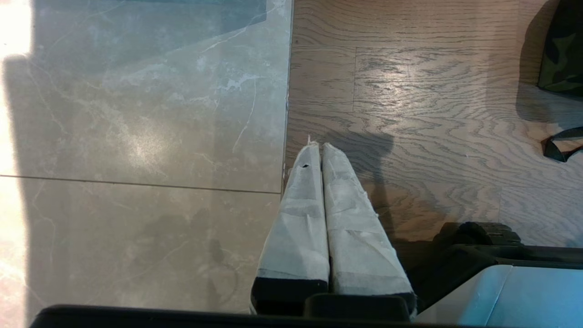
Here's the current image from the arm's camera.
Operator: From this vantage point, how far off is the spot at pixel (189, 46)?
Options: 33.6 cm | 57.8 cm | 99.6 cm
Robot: 57.8 cm
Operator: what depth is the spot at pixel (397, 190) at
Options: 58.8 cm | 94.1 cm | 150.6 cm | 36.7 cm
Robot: 58.8 cm
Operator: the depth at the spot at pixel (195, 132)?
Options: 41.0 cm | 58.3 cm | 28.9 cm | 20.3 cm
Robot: 58.3 cm
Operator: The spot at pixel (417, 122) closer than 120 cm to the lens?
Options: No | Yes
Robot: Yes
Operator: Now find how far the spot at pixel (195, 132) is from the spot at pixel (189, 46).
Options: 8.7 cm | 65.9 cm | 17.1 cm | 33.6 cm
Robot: 17.1 cm
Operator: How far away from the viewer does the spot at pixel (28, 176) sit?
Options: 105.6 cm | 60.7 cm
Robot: 60.7 cm
